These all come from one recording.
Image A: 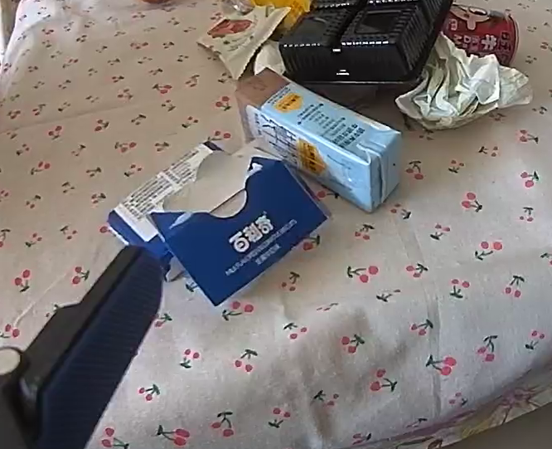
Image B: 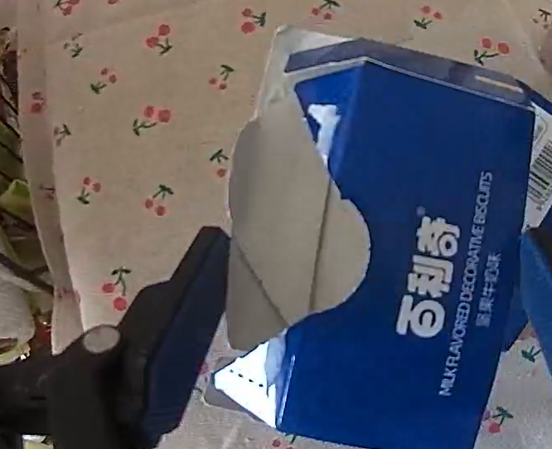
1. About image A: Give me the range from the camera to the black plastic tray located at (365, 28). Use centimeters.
32.4
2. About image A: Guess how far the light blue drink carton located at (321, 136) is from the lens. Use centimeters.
30.8
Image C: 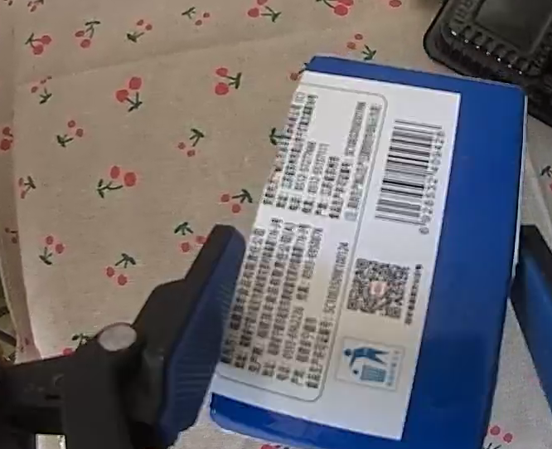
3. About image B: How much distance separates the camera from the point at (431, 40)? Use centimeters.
20.8
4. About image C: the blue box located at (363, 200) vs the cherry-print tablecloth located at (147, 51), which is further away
cherry-print tablecloth
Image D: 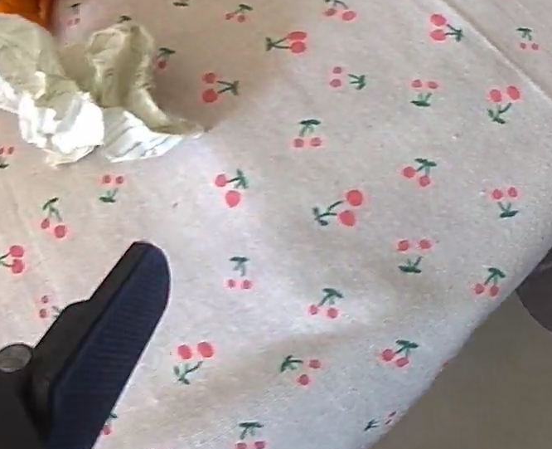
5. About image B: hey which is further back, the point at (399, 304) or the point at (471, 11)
point at (471, 11)
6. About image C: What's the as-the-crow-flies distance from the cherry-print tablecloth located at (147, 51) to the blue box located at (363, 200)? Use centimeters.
16.0
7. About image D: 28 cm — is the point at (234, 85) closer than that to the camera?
Yes
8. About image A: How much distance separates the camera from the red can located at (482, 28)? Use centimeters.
35.6
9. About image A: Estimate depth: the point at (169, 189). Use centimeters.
32.6
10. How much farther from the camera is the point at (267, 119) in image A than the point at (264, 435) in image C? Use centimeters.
23.2
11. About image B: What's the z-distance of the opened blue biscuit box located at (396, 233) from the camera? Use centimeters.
11.0
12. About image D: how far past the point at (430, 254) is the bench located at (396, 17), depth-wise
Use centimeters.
2.8
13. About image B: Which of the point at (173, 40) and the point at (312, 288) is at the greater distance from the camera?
point at (173, 40)
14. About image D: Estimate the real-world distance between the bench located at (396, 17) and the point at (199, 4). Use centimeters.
8.9
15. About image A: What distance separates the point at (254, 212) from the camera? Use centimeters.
29.6
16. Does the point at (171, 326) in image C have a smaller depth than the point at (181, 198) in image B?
Yes
